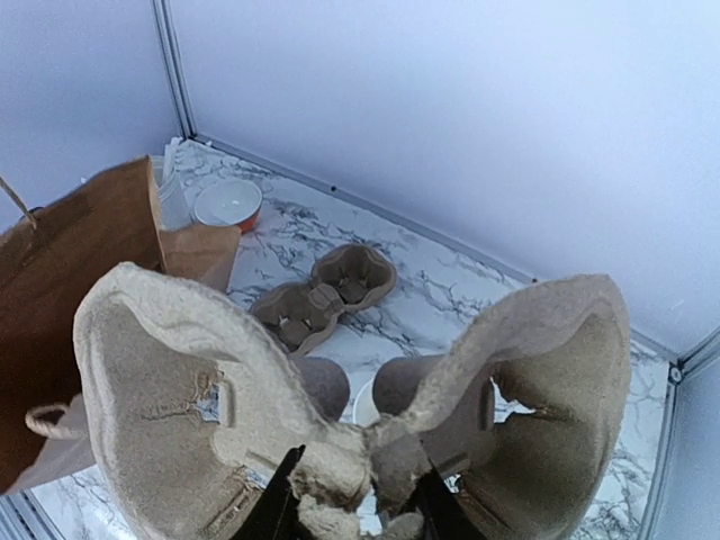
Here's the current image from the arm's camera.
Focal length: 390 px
### How far does the camera sit from the moulded cardboard cup carrier seen at (191,394) in cm?
11.7

### Estimate how far from the lens the spot at pixel (30,152) is. (Unit: cm)
54.6

### Does the red-rimmed bowl seen at (228,205) lie farther from the camera than the spot at pixel (154,354)? Write 1 for yes and 0 for no.
1

### i need the depth for the spot at pixel (495,246)
(Unit: cm)
62.4

### Is the spot at pixel (151,501) further back in the scene than the spot at pixel (356,137)? Write 1 for yes and 0 for no.
0

